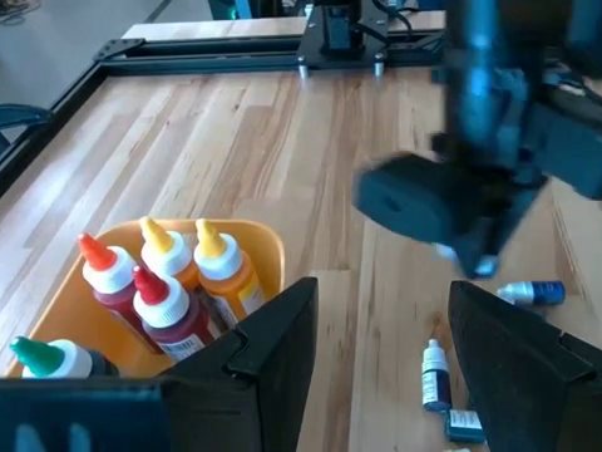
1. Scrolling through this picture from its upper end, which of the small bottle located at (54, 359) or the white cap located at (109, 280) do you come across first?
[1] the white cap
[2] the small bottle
[1]
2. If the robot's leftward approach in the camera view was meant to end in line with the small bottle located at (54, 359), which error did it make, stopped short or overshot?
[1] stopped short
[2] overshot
[1]
